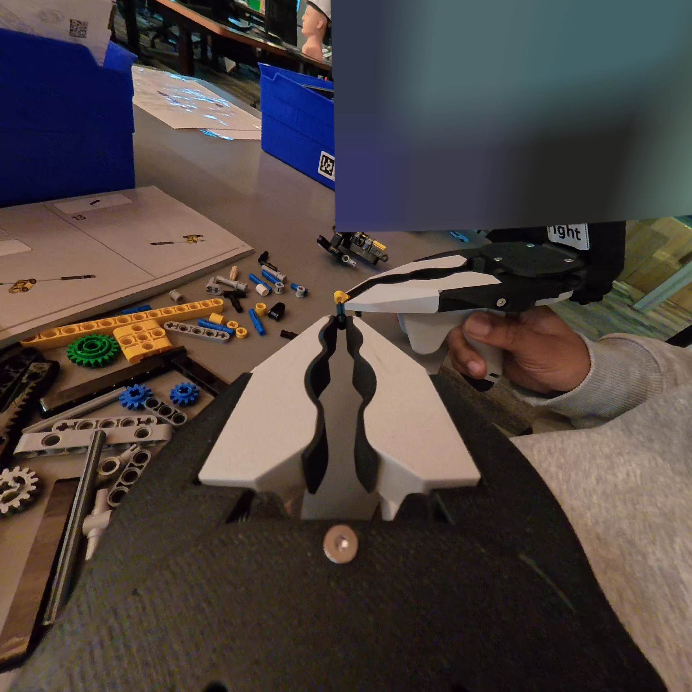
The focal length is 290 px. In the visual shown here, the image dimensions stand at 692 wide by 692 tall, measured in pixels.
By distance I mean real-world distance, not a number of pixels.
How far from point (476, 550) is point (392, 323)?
231 mm

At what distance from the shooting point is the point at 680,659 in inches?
4.05

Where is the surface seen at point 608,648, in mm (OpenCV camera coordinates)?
(38, 44, 42)

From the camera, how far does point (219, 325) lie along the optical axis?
0.645 ft

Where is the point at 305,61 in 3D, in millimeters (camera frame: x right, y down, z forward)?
(-280, -1945, 1987)

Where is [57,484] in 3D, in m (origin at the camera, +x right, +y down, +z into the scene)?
(-0.114, 0.055, 0.115)

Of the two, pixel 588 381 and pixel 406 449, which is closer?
pixel 406 449

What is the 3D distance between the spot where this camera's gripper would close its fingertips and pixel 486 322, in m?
0.11

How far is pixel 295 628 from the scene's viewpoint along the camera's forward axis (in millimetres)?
41

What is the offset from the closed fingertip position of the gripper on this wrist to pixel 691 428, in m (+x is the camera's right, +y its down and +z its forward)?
(0.193, 0.060, 0.009)

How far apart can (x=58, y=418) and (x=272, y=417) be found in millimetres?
122

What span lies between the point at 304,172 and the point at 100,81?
0.950 feet

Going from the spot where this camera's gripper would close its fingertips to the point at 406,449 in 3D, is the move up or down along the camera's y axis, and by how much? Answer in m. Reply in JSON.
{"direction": "down", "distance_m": 0.040}

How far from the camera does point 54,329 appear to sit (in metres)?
0.15

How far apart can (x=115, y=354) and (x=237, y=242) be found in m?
0.15

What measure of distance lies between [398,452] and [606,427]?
0.682 ft

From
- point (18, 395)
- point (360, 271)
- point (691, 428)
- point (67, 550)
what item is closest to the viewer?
point (67, 550)

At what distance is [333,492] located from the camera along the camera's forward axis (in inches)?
6.04

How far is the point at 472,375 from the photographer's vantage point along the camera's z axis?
0.23m

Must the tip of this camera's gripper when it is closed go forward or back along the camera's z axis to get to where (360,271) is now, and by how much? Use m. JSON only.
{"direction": "forward", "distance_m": 0.164}

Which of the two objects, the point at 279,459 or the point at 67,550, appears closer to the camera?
the point at 279,459

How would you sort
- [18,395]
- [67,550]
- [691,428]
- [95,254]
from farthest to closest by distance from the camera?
[95,254]
[691,428]
[18,395]
[67,550]

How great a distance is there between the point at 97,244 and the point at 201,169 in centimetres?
20.4

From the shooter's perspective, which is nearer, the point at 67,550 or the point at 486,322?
the point at 67,550

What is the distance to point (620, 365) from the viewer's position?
21.8 cm

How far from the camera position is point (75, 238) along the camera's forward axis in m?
0.21

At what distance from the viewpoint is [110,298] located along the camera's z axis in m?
0.18
